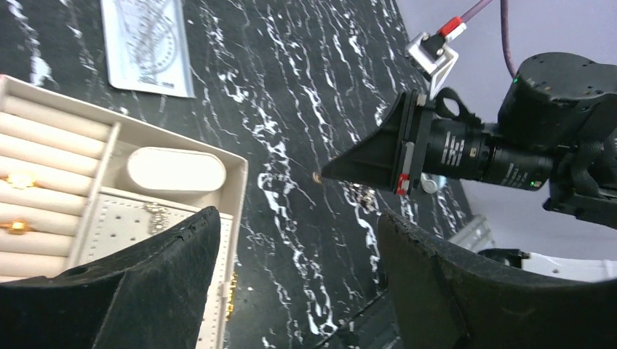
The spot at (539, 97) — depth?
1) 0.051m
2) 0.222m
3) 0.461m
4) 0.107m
2)
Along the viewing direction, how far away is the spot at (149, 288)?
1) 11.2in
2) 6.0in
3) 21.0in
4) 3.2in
4)
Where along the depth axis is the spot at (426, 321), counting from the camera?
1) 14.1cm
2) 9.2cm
2)
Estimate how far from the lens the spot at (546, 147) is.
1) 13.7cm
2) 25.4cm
2)
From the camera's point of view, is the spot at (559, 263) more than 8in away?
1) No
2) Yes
2)
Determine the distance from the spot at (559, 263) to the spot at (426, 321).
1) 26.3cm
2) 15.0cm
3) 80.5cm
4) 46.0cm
4)
